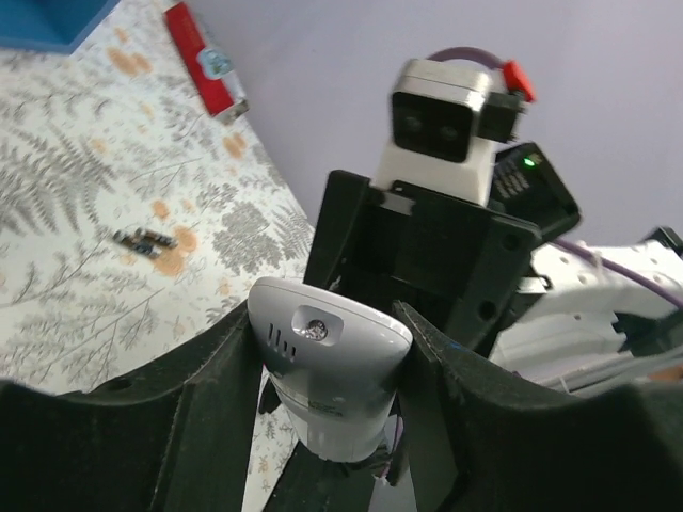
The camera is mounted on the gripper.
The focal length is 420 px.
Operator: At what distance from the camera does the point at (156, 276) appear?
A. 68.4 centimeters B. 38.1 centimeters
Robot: B. 38.1 centimeters
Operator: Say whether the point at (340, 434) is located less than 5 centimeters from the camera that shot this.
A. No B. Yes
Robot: A. No
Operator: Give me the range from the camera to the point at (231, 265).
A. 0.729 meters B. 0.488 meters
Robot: B. 0.488 meters
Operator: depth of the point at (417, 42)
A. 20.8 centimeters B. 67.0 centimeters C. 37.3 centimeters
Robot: B. 67.0 centimeters
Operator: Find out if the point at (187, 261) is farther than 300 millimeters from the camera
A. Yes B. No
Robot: A. Yes
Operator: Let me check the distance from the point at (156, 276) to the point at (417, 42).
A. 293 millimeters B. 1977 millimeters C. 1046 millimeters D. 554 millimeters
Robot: D. 554 millimeters
